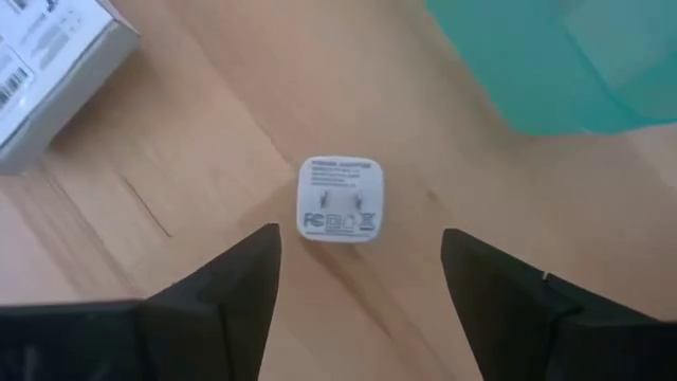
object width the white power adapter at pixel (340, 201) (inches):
1.3
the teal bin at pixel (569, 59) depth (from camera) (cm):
12.0
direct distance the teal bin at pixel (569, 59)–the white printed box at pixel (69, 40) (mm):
191
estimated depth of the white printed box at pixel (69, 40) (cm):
13.8
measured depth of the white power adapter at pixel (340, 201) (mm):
128
